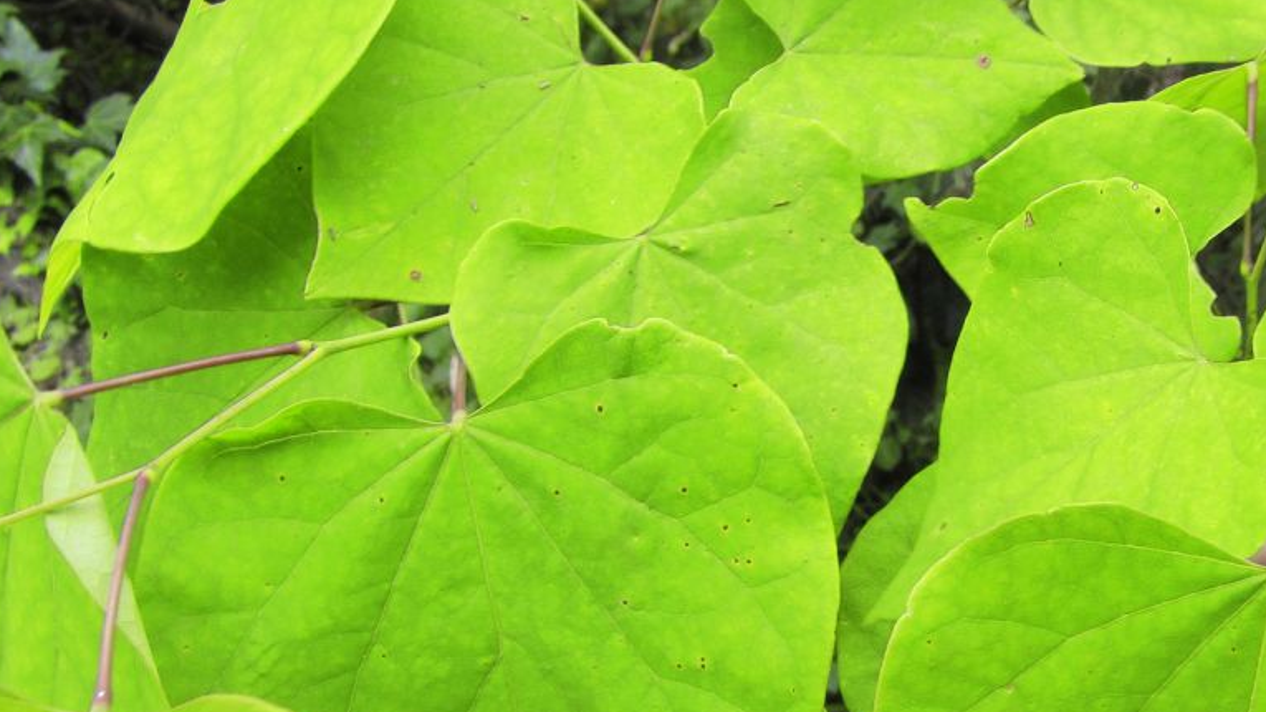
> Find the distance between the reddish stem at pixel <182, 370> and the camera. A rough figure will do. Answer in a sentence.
The z-distance from the camera to the reddish stem at pixel <182, 370> is 383 mm.
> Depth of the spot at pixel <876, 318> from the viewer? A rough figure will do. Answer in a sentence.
Along the camera's viewing axis, the spot at pixel <876, 318> is 368 mm out.
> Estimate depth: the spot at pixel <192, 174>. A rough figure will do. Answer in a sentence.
The photo places the spot at pixel <192, 174> at a depth of 388 mm.
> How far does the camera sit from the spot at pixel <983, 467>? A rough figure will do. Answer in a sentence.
Looking through the camera, the spot at pixel <983, 467> is about 362 mm away.
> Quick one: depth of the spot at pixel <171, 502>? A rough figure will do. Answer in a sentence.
The distance between the camera and the spot at pixel <171, 502> comes out to 359 mm.
